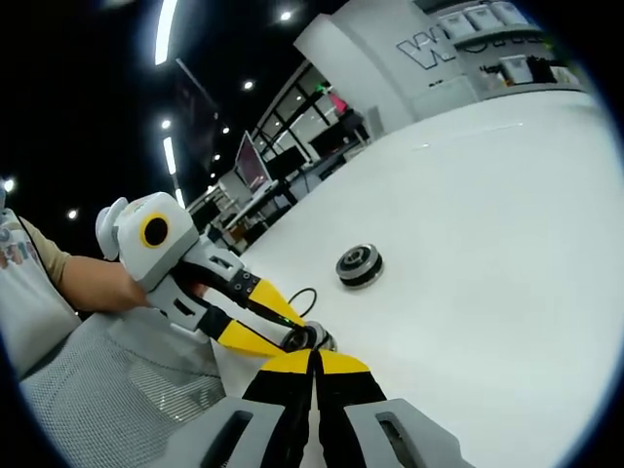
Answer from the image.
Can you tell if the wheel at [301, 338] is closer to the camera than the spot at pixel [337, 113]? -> Yes
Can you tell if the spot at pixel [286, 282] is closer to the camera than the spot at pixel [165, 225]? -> No
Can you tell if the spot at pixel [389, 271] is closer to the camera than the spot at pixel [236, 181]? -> Yes
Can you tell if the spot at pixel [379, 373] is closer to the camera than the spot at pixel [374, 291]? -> Yes
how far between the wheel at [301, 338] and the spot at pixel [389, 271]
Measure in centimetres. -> Roughly 9.1 cm
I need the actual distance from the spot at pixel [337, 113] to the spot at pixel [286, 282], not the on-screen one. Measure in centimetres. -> Roughly 254.7 cm
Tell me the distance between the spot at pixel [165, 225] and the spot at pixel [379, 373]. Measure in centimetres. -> Roughly 18.4 cm
